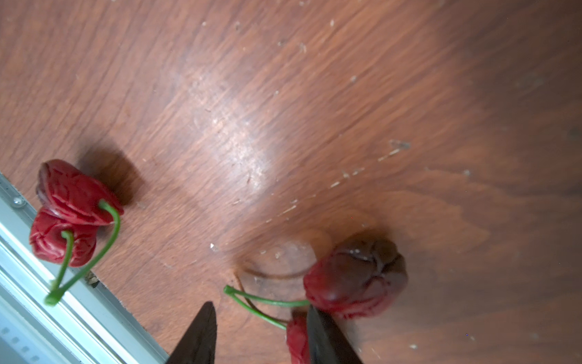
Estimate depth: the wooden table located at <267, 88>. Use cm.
About 7.6cm

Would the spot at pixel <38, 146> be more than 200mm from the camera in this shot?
No

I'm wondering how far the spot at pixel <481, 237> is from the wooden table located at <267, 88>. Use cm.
About 8.4cm

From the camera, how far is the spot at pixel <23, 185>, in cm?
About 11.1cm

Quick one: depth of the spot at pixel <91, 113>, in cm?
About 8.9cm

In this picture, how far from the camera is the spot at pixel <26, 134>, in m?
About 0.098m

